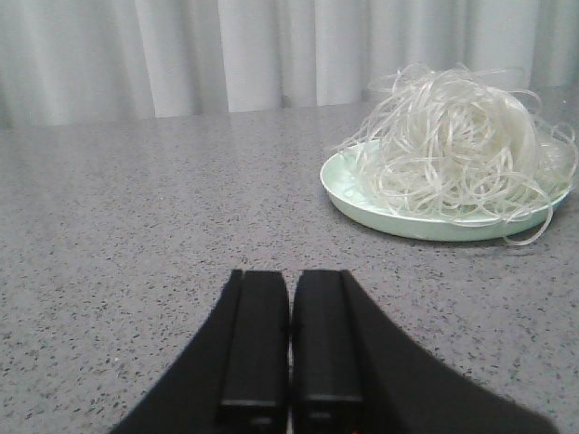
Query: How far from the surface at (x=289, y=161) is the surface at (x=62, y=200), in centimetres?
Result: 21.7 cm.
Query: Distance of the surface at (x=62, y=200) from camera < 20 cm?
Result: No.
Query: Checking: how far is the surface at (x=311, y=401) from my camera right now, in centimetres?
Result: 7.6 cm.
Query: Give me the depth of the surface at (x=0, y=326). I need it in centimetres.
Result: 25.9 cm.
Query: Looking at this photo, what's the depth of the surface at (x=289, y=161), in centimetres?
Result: 46.7 cm.
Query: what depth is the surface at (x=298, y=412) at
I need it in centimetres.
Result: 7.9 cm.
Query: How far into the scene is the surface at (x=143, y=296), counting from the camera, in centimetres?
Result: 27.3 cm.
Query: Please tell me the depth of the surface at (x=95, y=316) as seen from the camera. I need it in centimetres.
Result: 26.1 cm.
